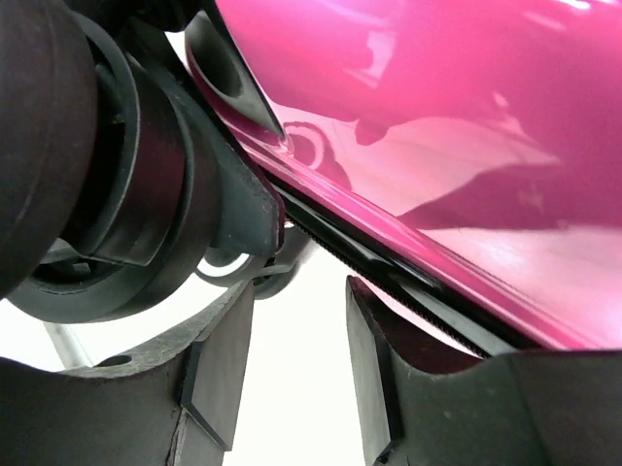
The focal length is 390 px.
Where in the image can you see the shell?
(466, 116)

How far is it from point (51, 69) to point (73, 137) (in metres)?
0.01

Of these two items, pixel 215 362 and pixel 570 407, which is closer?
pixel 570 407

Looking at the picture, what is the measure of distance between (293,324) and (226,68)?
17.1cm

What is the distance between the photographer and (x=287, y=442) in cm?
22.4

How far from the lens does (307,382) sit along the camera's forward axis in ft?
0.76

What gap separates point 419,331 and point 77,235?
7.8 centimetres

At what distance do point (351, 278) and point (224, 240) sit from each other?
62 millimetres

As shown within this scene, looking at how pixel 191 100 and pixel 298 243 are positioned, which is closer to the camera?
pixel 191 100

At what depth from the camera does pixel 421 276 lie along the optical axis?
10.5 centimetres

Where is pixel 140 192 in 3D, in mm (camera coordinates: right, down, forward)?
(-35, -9, 79)

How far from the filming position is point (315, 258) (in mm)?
254

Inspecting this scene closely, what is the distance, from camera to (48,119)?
0.06m

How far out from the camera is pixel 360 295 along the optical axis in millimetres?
121

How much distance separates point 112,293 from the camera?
0.09 metres

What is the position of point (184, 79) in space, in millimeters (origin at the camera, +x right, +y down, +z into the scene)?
(-36, -44, 107)

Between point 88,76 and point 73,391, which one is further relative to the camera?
point 88,76

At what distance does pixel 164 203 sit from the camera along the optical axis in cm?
8.6
